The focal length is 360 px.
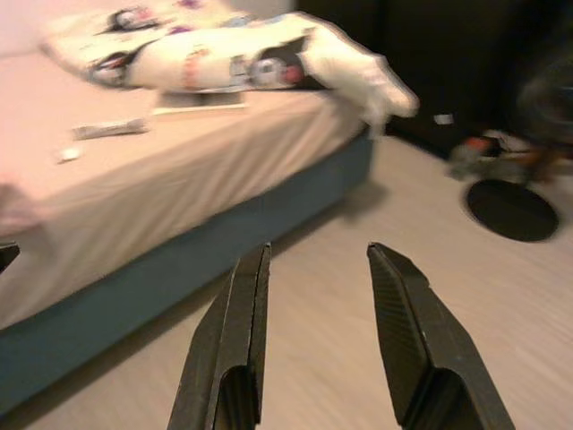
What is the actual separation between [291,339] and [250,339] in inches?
32.90

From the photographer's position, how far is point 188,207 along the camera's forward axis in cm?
69.1

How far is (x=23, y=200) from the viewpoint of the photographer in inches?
18.92

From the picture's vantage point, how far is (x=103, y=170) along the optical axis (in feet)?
1.922

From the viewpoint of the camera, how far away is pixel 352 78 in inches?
31.67

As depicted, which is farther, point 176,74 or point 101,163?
point 176,74

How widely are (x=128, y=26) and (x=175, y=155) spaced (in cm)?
67.6

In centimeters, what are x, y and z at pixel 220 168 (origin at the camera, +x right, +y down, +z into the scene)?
(-12.9, -8.0, 70.6)

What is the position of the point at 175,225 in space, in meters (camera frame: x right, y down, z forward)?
(-0.211, 0.029, 0.686)

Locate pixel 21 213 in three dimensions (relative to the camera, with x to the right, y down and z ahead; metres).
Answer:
(-0.354, 0.005, 0.484)

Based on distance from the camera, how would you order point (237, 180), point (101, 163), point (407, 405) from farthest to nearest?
1. point (237, 180)
2. point (101, 163)
3. point (407, 405)

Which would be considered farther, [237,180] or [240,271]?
[237,180]

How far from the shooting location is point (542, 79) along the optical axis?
997mm

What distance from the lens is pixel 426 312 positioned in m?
0.077

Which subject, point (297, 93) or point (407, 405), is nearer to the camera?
point (407, 405)

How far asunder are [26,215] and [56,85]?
0.520m

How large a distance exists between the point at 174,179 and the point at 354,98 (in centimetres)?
45.7

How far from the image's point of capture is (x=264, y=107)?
77.2 centimetres

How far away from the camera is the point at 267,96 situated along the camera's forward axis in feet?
2.645

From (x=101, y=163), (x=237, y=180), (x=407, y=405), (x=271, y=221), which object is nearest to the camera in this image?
(x=407, y=405)

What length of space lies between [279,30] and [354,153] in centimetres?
36.9

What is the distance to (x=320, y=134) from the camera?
0.864 metres

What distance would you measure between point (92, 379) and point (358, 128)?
2.831 ft
